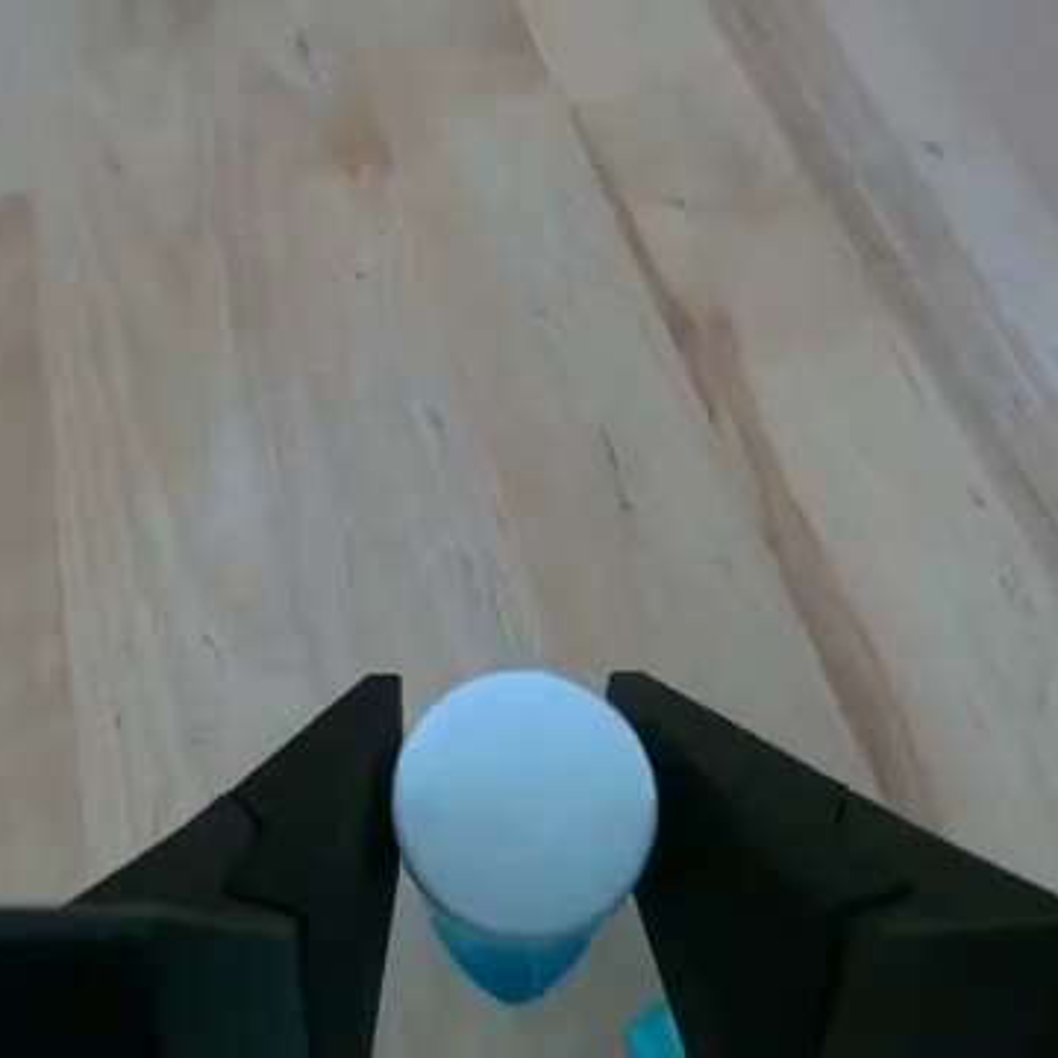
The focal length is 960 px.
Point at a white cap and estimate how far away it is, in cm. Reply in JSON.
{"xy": [524, 794], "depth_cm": 8.7}
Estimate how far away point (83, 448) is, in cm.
21.9
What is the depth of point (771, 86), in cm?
25.2
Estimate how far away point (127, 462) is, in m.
0.22
